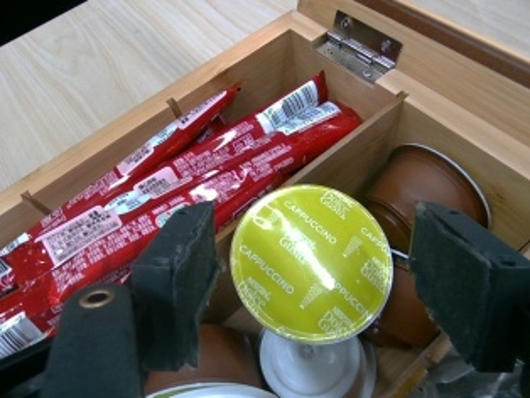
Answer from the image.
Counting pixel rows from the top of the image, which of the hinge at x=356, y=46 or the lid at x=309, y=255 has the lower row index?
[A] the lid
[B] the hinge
[B] the hinge
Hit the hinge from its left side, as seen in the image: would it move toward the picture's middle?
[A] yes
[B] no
[B] no
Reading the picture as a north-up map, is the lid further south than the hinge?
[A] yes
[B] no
[A] yes
